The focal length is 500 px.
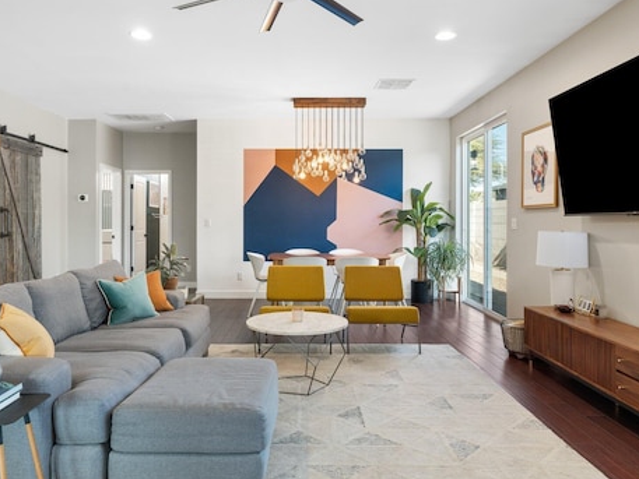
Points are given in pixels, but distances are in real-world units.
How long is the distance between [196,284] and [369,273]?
419 cm

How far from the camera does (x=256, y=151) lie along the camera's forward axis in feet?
24.8

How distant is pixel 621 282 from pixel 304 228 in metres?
4.68

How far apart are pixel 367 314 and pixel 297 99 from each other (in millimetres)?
3176

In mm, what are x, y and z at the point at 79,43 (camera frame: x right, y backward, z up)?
(-2130, -4250, 1734)

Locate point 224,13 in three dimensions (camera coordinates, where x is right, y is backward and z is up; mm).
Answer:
(-727, -3696, 1729)

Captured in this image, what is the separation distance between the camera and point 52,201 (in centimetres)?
715

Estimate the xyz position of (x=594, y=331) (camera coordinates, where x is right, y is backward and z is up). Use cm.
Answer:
(182, -337, -61)

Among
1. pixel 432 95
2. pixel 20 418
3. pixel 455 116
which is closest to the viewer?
pixel 20 418

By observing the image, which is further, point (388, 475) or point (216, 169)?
point (216, 169)

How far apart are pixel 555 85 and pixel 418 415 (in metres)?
3.22

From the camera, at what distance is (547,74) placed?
15.4ft

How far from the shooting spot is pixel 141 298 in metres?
3.81

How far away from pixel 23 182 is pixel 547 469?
6.45m

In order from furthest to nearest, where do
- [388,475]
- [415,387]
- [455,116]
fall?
1. [455,116]
2. [415,387]
3. [388,475]

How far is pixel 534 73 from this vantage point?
4931mm

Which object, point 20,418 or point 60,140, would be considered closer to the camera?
point 20,418

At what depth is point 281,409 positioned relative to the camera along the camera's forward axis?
317 cm

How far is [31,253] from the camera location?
6459 millimetres

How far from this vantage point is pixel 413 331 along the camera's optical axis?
5492 millimetres

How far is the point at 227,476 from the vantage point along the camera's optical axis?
2092 millimetres

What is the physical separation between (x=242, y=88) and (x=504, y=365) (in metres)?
4.07
